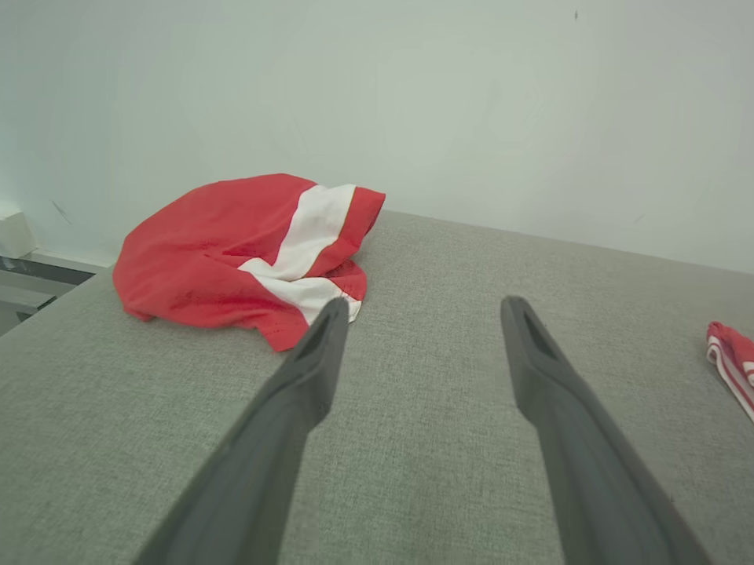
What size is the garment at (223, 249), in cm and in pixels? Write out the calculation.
True span ≈ 19.2 cm
Endpoints: (132, 232), (365, 277)
Apparent span = sqrt((365 - 132)^2 + (277 - 232)^2) = 237 px
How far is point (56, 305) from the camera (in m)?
0.269
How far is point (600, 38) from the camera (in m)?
0.479
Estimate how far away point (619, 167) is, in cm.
55.3
